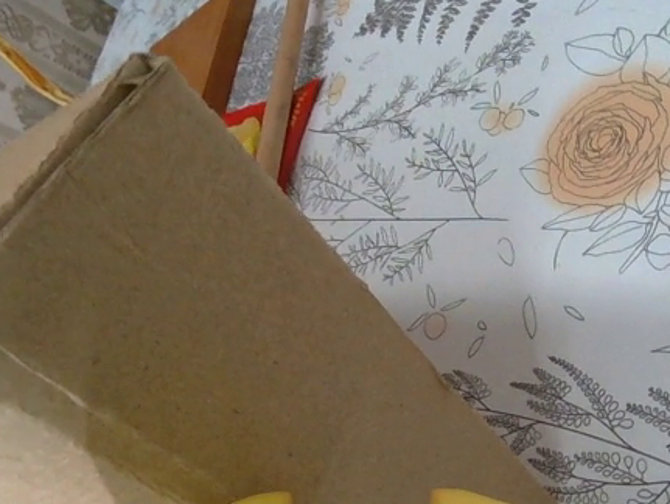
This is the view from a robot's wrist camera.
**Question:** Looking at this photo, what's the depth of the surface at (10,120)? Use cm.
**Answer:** 71 cm

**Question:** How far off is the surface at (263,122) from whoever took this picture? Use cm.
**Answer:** 30 cm

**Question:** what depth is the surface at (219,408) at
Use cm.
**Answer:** 8 cm

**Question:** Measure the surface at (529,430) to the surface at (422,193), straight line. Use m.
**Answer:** 0.10 m

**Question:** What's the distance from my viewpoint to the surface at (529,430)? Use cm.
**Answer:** 16 cm

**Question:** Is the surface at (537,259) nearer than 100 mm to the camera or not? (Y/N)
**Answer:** N

